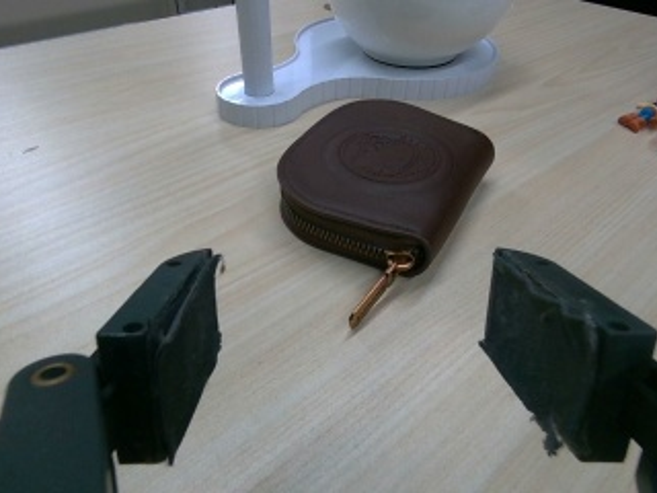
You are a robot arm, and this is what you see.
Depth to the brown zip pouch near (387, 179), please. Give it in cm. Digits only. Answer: 20.1
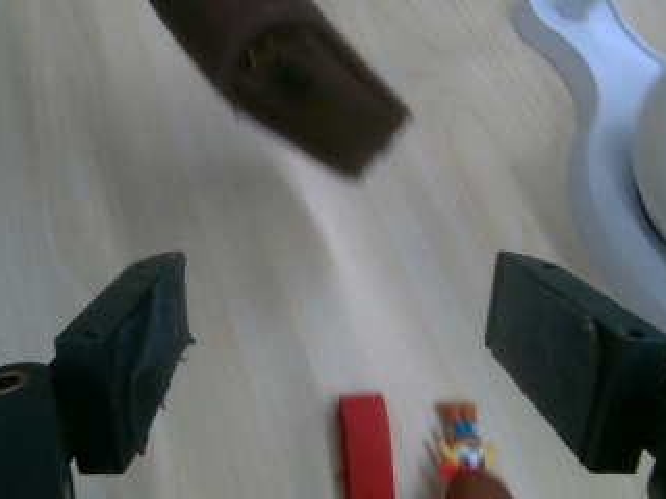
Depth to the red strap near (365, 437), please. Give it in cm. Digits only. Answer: 16.6
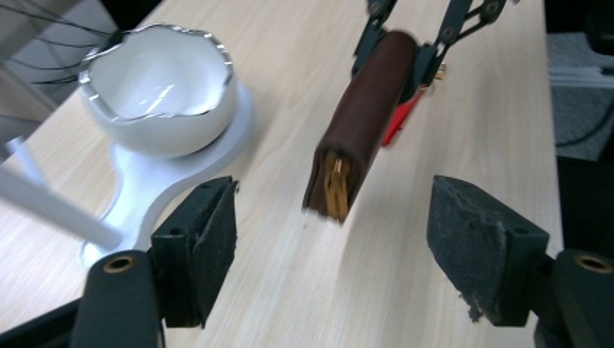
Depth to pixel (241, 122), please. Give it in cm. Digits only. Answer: 33.9
